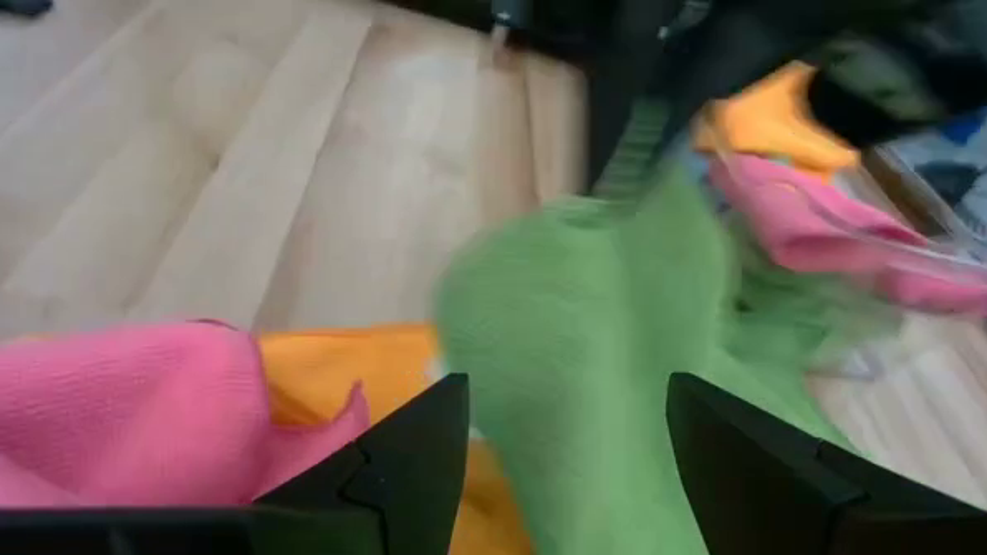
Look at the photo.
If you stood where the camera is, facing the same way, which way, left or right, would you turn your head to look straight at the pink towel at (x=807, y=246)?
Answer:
right
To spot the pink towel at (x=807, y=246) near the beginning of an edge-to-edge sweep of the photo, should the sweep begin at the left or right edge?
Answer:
right
